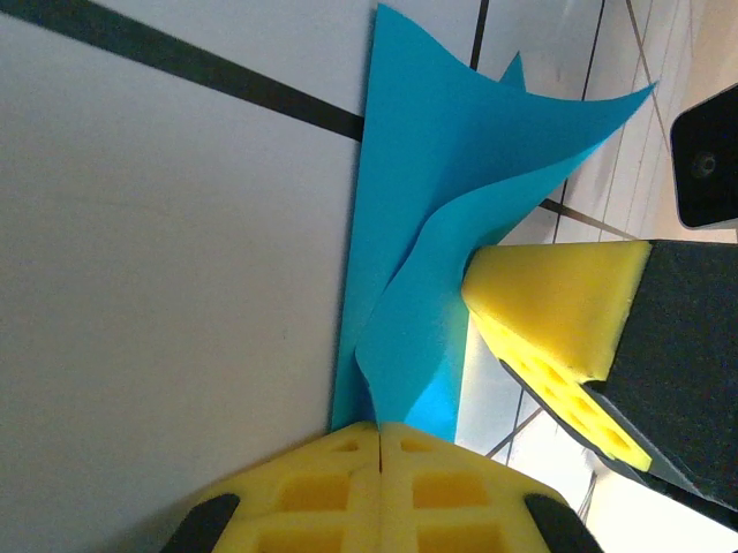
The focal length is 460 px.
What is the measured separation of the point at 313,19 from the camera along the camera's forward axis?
0.211ft

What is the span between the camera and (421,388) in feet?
0.365

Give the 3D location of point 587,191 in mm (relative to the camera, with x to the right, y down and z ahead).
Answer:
(107, -42, 220)

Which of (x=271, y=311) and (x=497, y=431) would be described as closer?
(x=271, y=311)

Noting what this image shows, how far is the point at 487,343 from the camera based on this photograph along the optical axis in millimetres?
150

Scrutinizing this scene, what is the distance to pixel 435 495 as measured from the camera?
7.3 cm

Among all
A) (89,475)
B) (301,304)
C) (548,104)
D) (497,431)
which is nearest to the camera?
(89,475)

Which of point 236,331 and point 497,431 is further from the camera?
point 497,431

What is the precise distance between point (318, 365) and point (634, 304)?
0.068 m

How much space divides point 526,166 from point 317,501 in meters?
0.090

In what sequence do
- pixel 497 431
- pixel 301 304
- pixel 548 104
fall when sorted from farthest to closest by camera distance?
1. pixel 497 431
2. pixel 548 104
3. pixel 301 304

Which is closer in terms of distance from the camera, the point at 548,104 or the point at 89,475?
the point at 89,475

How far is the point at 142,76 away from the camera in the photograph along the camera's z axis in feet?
0.157

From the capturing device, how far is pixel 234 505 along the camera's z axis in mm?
62

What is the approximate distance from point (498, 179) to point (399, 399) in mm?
58

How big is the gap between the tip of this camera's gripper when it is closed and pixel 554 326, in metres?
0.047

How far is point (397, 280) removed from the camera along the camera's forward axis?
0.311ft

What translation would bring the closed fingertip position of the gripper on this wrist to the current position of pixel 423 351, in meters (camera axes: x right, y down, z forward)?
(0.012, -0.017, 0.016)

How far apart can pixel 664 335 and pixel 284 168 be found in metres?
0.084

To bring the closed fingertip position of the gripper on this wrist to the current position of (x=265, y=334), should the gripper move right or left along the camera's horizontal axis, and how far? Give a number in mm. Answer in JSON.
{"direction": "left", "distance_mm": 17}

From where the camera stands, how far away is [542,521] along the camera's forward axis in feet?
0.190

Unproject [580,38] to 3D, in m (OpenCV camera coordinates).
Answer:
(0.077, -0.087, 0.163)

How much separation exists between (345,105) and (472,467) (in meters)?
0.061

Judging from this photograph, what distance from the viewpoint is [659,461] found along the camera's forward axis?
0.097 m

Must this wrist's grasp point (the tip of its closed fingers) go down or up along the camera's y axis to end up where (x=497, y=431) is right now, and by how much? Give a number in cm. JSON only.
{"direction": "down", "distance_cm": 2.7}

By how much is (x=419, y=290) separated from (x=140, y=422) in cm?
6.3

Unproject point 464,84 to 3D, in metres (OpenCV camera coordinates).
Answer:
(0.021, -0.041, 0.097)
